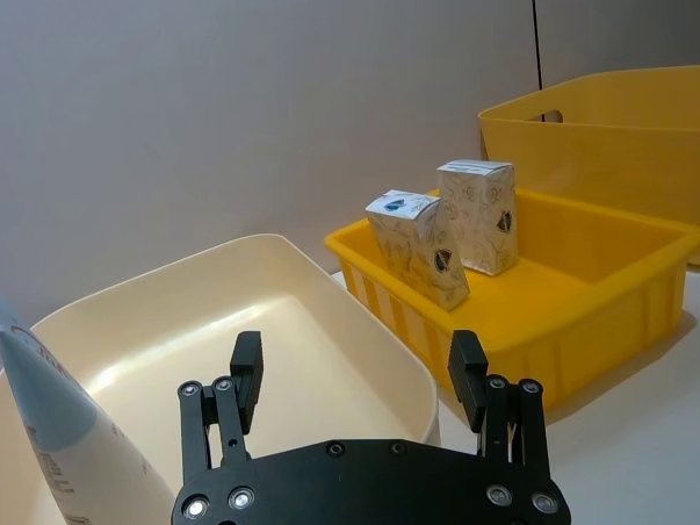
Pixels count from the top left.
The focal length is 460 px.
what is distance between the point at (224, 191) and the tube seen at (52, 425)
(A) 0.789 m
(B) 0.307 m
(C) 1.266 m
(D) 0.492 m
B
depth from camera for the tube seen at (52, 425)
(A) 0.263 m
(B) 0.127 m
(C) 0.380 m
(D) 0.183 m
D
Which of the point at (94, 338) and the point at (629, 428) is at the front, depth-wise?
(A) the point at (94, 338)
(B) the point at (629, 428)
B
